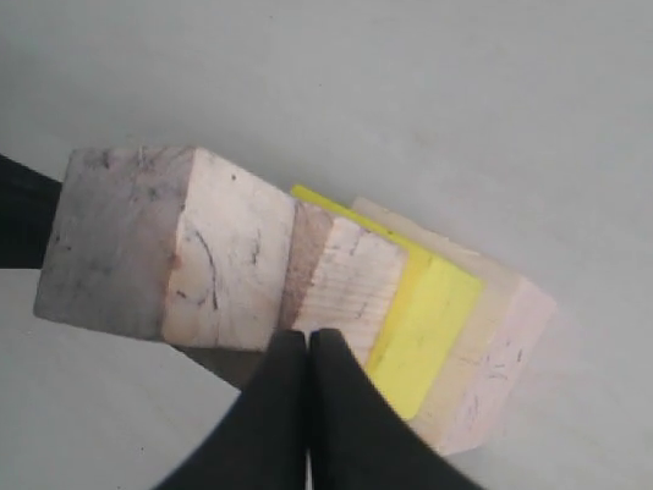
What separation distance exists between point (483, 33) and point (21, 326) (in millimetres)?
408

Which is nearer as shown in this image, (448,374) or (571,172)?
(448,374)

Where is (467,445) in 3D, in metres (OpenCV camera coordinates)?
(0.061, 0.086, 0.271)

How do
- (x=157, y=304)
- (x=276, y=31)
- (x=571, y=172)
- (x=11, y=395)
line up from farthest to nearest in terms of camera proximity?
(x=11, y=395) → (x=276, y=31) → (x=571, y=172) → (x=157, y=304)

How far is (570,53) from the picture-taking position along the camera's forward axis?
31.9cm

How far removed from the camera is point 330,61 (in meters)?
0.393

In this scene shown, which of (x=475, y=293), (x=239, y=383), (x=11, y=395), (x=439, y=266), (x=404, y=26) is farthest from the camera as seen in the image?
(x=11, y=395)

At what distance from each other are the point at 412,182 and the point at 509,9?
0.367ft

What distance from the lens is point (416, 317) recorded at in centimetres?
19.5

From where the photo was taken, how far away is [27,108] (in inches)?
21.62

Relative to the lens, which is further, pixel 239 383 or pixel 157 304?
pixel 239 383

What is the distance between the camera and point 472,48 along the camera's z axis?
34.6 centimetres

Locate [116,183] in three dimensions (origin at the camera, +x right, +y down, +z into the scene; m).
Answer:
(-0.045, -0.013, 0.126)

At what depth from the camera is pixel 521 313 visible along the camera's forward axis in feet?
0.826

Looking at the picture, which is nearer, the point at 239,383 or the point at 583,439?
the point at 239,383

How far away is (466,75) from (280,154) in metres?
0.128

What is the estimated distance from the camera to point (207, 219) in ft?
0.398

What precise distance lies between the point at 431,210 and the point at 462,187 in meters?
0.021

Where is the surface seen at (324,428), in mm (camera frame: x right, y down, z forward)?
(0, 26, 87)

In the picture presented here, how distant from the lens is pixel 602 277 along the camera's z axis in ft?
0.955

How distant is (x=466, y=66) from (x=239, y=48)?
0.176m

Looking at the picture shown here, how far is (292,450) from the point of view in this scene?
8.0 centimetres

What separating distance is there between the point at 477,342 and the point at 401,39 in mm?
214
